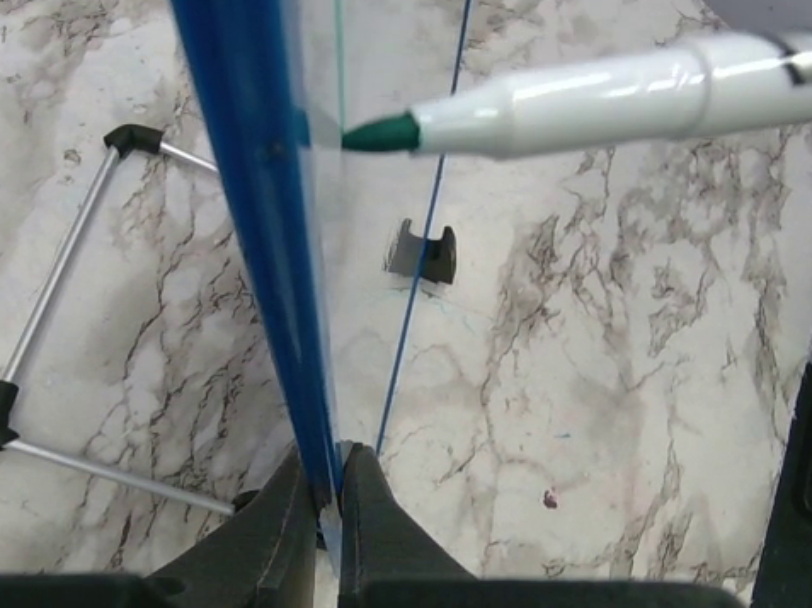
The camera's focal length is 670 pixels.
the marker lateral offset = 4.2 centimetres right
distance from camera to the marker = 6.3 centimetres
